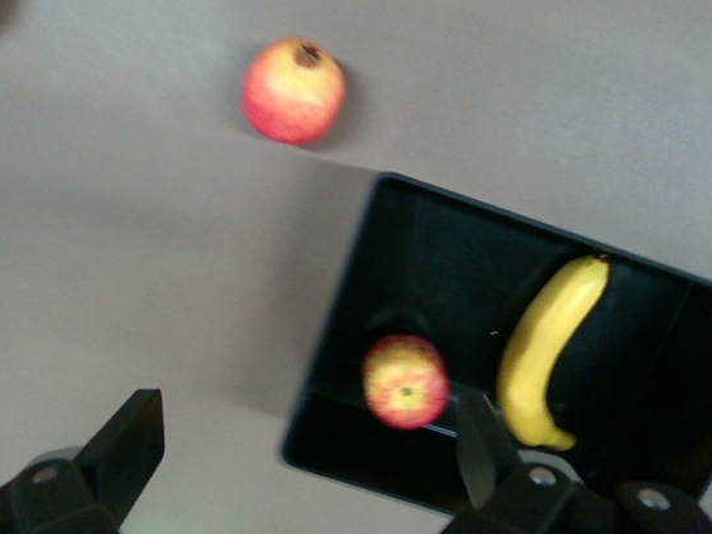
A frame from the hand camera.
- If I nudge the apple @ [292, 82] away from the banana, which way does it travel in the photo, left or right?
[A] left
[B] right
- [A] left
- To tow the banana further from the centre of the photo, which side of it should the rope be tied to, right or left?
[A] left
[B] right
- [B] right
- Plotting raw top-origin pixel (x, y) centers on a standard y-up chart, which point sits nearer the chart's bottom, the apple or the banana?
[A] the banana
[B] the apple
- [B] the apple
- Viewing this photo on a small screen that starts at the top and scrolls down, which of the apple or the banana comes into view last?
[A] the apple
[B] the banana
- [B] the banana
